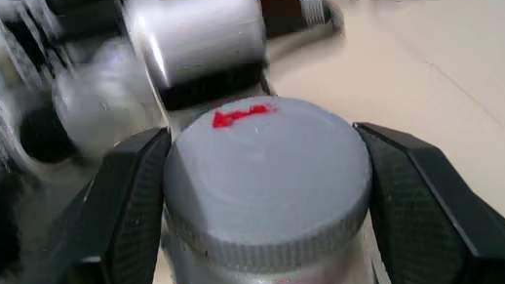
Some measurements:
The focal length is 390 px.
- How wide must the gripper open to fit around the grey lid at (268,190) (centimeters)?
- Best guess: 4.6 centimeters.
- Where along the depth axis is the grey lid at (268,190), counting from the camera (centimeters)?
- Its depth is about 8.1 centimeters.
